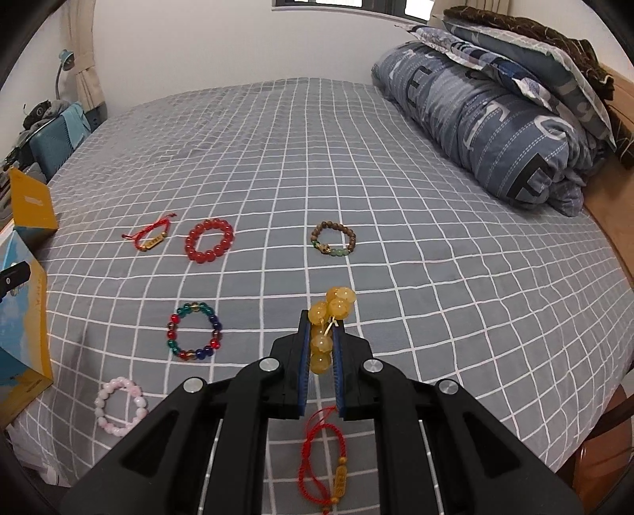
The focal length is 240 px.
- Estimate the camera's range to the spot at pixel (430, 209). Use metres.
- ~0.373 metres.
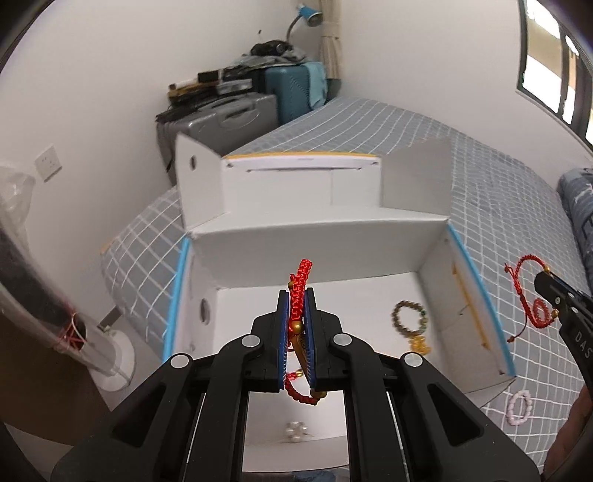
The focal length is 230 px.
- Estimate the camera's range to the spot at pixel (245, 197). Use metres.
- ~0.447 metres.
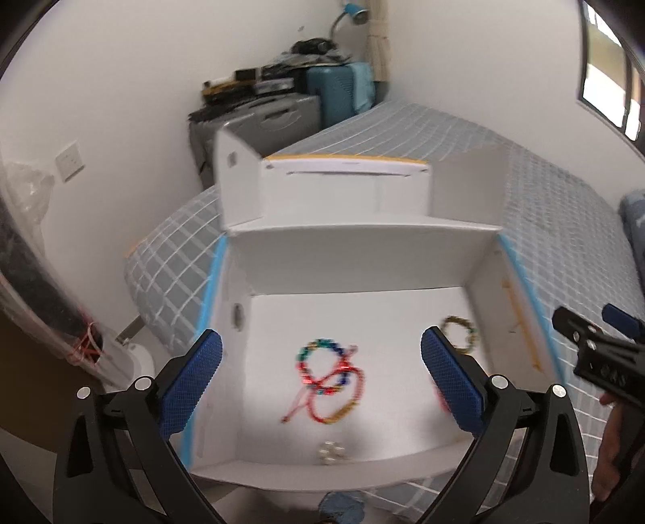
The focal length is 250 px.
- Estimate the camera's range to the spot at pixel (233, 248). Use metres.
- ~0.256 metres.
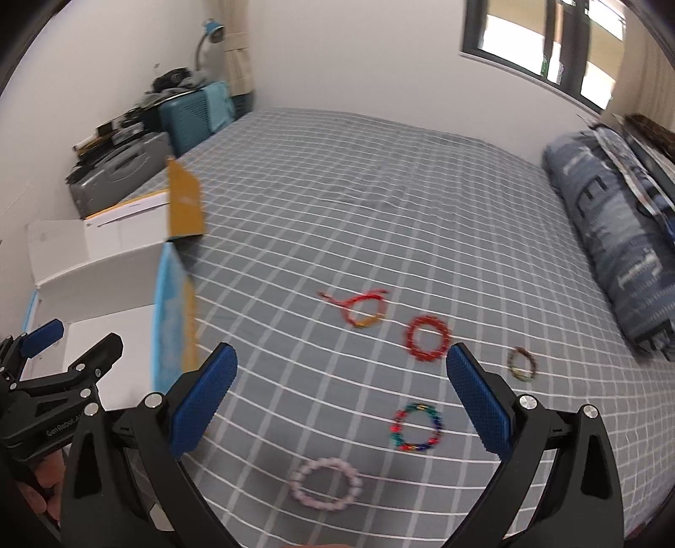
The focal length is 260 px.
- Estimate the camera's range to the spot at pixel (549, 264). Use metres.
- ~0.502 metres.
